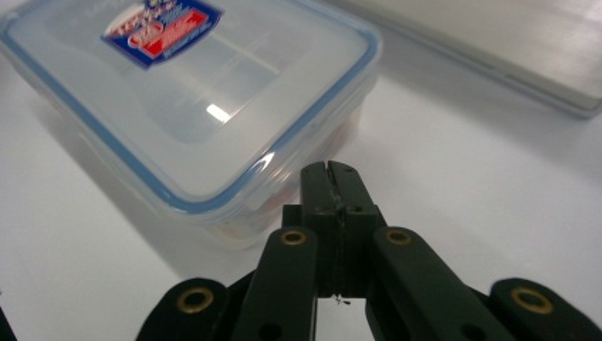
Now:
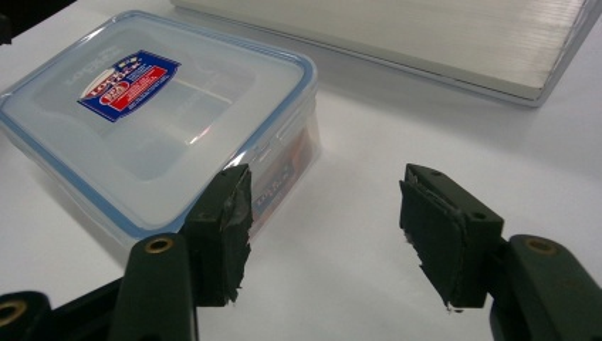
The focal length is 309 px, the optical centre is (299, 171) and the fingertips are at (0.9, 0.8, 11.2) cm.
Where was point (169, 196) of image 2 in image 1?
[211, 167]
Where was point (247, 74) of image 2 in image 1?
[301, 39]
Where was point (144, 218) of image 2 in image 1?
[182, 186]
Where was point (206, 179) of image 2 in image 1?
[253, 154]
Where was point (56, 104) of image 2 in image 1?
[74, 37]
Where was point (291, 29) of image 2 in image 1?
out of view
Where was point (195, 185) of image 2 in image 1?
[240, 158]
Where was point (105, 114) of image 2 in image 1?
[136, 58]
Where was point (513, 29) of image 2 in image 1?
[577, 29]
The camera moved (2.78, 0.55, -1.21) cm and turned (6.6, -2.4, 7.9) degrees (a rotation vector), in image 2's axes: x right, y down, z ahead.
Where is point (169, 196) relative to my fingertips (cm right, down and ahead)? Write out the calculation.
Same point in image 1: (211, 167)
Lens distortion: small
Corrected for the turn = (211, 167) rotated by (-6.6, 2.4, -7.9) degrees = (227, 214)
Shift in x = 227 - 169 = 58 px
Pixels from centre = 227 - 299 = -72 px
Depth = (focal length × move right - pixels from centre × move ahead) / shift = (309 × 2.78 - (-72) × (-1.21)) / 58 = (859.02 - 87.12) / 58 = 771.9 / 58 = 13.3 cm
Right of the camera = (x - centre x) × depth / focal length = (169 - 299) × 13.3 / 309 = -5.6 cm
Down from the camera = (y - centre y) × depth / focal length = (196 - 171) × 13.3 / 309 = 1.1 cm
Offset = (right, down, depth) - fingertips = (-5.6, 1.1, 13.3) - (0.9, 0.8, 11.2) = (-6.5, 0.3, 2.1) cm
Would closing now pinch that exact spot? no
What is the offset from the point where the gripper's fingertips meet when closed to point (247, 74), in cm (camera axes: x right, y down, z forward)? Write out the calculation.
Same point in image 1: (301, 39)
Lens distortion: small
Corrected for the turn = (301, 39) rotated by (-6.6, 2.4, -7.9) degrees = (299, 79)
Shift in x = 299 - 247 = 52 px
Pixels from centre = 299 - 299 = 0 px
Depth = (focal length × move right - pixels from centre × move ahead) / shift = (309 × 2.78 - 0 × (-1.21)) / 52 = (859.02 - 0) / 52 = 859.02 / 52 = 16.5 cm
Right of the camera = (x - centre x) × depth / focal length = (247 - 299) × 16.5 / 309 = -2.8 cm
Down from the camera = (y - centre y) × depth / focal length = (74 - 171) × 16.5 / 309 = -5.2 cm
Offset = (right, down, depth) - fingertips = (-2.8, -5.2, 16.5) - (0.9, 0.8, 11.2) = (-3.7, -6.0, 5.3) cm
Would closing now pinch that exact spot? no
